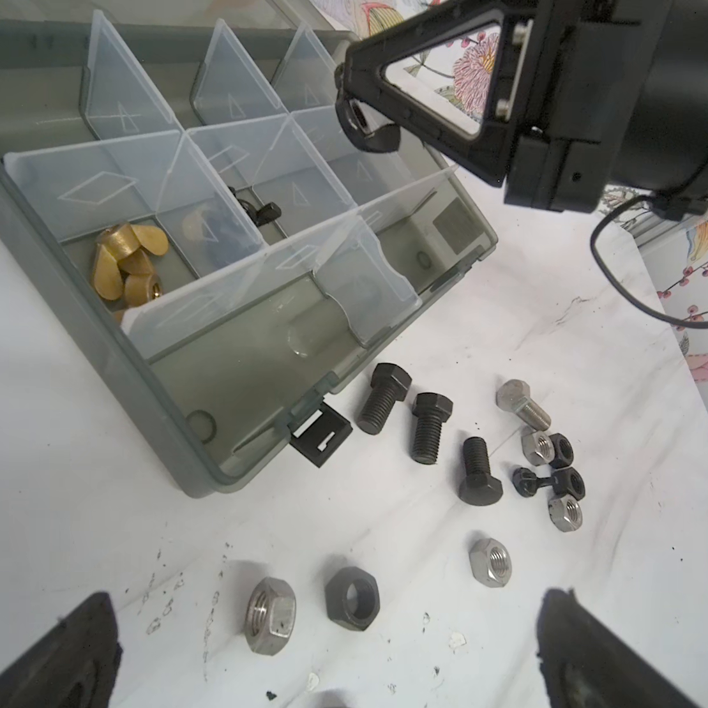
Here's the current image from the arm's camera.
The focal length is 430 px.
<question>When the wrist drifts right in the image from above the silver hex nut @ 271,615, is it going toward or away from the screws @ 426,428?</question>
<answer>toward</answer>
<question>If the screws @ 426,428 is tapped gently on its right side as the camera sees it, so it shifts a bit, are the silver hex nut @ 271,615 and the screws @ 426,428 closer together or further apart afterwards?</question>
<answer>closer together</answer>
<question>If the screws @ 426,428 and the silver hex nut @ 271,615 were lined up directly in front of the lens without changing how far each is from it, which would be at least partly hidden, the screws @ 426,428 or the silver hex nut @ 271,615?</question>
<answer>the screws</answer>
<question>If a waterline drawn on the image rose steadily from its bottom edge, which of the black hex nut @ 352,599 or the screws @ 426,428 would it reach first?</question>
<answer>the black hex nut</answer>
